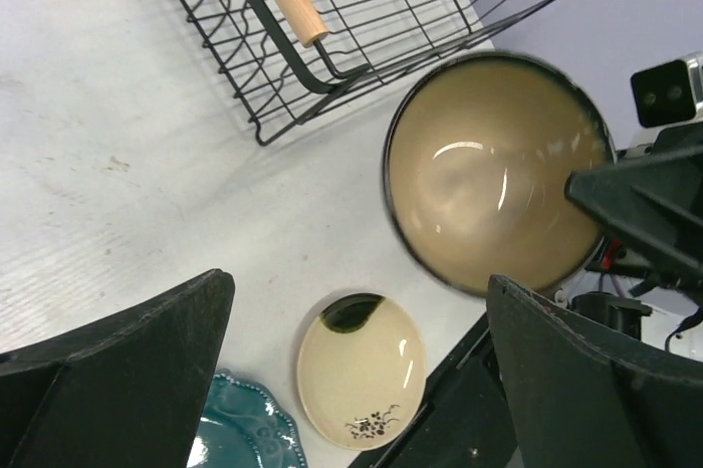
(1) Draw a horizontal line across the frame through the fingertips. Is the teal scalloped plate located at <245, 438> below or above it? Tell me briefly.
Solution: The teal scalloped plate located at <245, 438> appears below the fingertips in the frame.
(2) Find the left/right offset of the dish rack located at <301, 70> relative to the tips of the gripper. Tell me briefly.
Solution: Roughly 4.7 centimeters left for the dish rack located at <301, 70>.
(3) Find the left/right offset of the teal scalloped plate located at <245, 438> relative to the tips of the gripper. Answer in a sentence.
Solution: That's 10.3 centimeters left.
